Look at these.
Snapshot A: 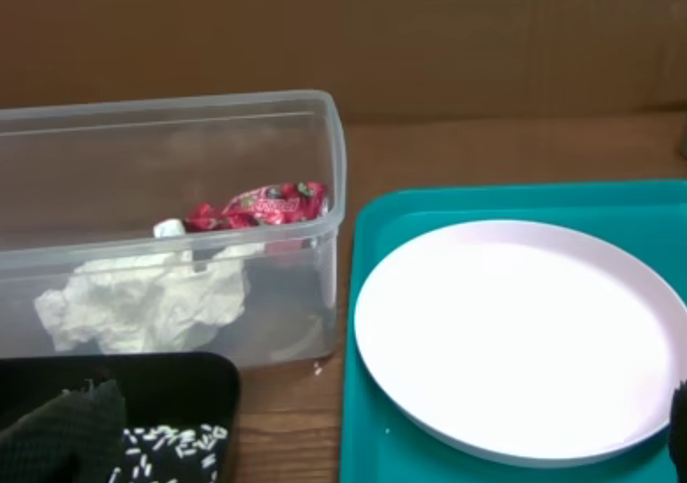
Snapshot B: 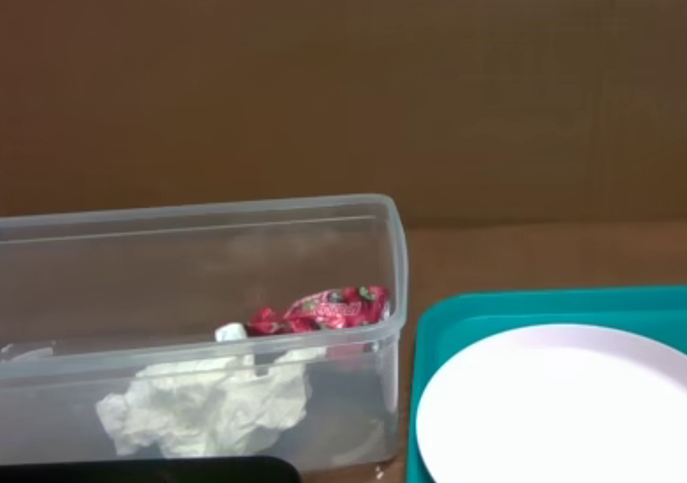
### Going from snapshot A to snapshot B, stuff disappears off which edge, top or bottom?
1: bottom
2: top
1

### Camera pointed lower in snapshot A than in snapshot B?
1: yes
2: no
1

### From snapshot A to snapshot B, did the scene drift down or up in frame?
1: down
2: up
1

